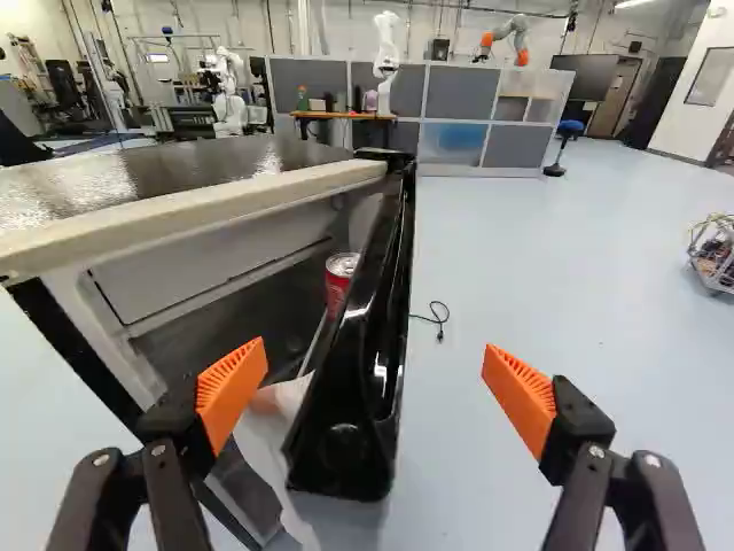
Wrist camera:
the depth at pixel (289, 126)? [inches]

Seen from the camera, pixel (289, 126) lies at a depth of 120.6in.

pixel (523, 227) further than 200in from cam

no

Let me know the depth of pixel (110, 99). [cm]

Relative to the camera, pixel (110, 99) sits at a depth of 572.9cm.

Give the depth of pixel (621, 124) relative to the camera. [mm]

Along the camera's viewing axis, pixel (621, 124) is 7073mm out.

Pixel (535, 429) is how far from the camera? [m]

From the lens, pixel (535, 429) is about 0.125m away.

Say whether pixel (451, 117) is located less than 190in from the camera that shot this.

yes

